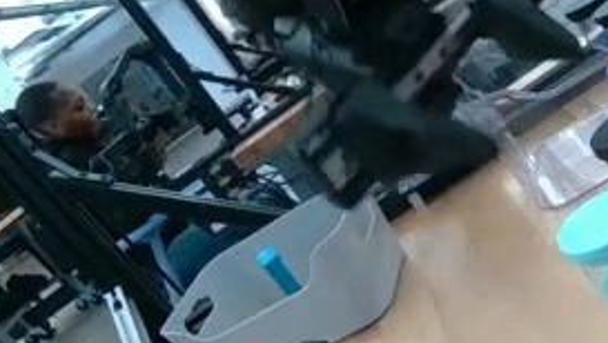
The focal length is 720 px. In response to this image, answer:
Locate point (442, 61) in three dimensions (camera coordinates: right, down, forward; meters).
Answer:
(0.076, -0.060, 0.399)

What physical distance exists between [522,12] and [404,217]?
393mm

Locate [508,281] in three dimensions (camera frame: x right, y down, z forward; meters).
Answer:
(0.142, 0.076, 0.486)

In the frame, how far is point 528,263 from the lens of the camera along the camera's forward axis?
0.491 metres

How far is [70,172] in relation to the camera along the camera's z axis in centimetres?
74.0

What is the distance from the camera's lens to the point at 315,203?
0.674 metres

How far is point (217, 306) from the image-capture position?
671 mm

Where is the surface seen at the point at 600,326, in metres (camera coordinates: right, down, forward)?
(0.164, 0.085, 0.378)

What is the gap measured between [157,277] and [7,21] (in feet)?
11.741

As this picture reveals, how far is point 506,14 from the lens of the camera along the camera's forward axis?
0.380 meters

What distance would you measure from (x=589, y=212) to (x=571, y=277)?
0.546ft

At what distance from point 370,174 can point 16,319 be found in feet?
12.476

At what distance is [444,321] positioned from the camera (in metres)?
0.499

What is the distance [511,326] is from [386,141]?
155mm

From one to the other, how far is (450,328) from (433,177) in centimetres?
27.6

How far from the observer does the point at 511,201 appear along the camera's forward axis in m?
0.599

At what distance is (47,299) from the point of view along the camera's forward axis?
389.0 centimetres

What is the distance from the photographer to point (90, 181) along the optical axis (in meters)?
0.743
